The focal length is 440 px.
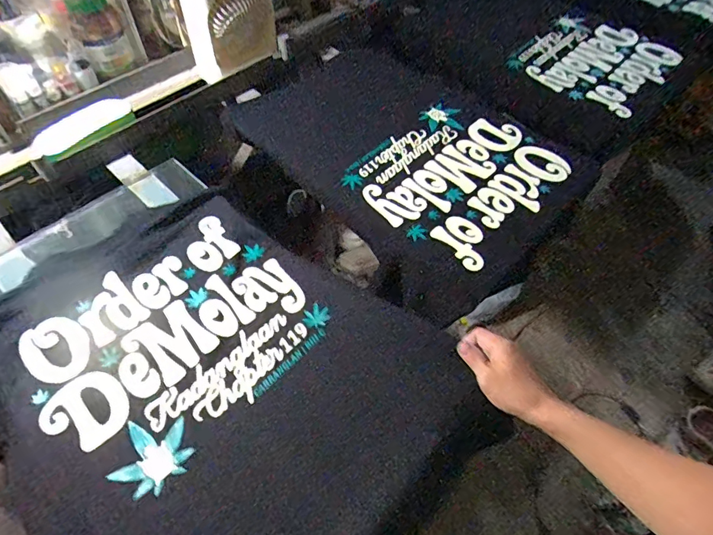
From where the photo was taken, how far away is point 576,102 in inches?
39.25

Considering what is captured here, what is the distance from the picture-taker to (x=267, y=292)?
26.36 inches

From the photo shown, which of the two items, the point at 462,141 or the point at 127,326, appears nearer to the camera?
the point at 127,326

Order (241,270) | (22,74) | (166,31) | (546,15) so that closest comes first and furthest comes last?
1. (241,270)
2. (22,74)
3. (166,31)
4. (546,15)

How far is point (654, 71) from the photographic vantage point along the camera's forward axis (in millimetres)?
979

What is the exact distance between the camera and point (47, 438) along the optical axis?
53.8cm

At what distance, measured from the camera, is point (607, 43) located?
1051 millimetres

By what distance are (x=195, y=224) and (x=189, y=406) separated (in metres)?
0.315

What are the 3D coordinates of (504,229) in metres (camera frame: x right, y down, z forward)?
(0.248, -0.063, 0.748)

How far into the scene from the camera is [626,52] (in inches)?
40.15

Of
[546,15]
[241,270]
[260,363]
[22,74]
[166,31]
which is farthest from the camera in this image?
[546,15]

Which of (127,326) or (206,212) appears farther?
(206,212)

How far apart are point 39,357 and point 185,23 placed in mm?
729

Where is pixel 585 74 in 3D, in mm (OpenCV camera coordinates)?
(504, -425, 980)

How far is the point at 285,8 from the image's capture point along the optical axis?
1.042 m

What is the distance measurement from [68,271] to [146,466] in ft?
1.124

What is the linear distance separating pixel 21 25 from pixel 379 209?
0.821 m

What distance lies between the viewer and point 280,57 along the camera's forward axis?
39.54 inches

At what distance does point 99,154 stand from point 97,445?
0.549 metres

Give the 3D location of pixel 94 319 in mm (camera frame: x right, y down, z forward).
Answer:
(-377, 74, 639)

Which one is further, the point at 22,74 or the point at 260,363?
the point at 22,74

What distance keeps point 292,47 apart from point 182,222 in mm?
562

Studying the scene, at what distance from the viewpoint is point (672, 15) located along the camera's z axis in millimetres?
1193
